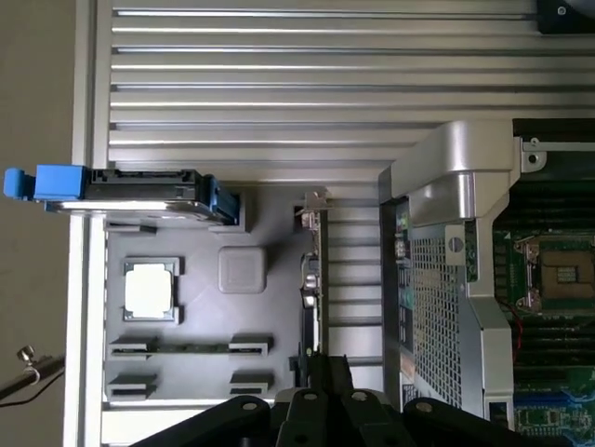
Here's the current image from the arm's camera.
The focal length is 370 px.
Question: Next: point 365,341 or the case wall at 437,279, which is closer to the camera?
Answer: The case wall at 437,279.

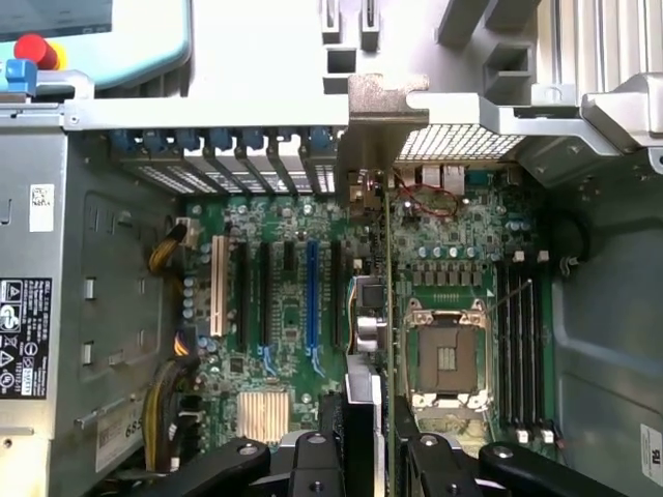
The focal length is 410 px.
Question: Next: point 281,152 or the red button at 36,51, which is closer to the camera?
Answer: Point 281,152.

